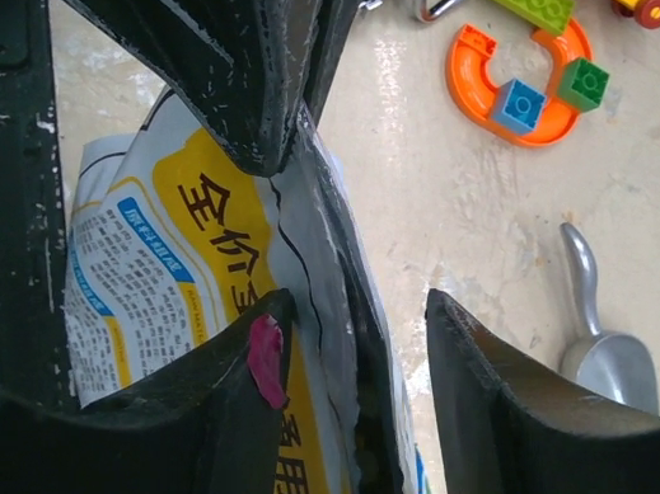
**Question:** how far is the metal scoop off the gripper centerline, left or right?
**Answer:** 7.9 in right

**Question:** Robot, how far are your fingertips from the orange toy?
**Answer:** 13.6 in

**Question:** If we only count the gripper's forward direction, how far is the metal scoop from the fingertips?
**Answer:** 5.9 in

